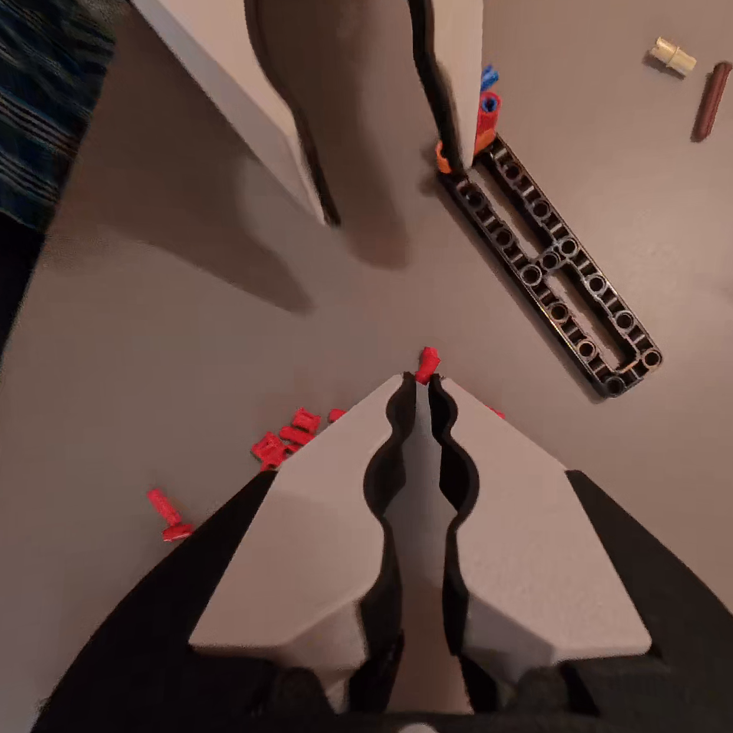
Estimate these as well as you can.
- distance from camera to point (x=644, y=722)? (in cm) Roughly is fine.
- approximately 5 cm
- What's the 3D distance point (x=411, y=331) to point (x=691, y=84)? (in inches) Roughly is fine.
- approximately 5 in
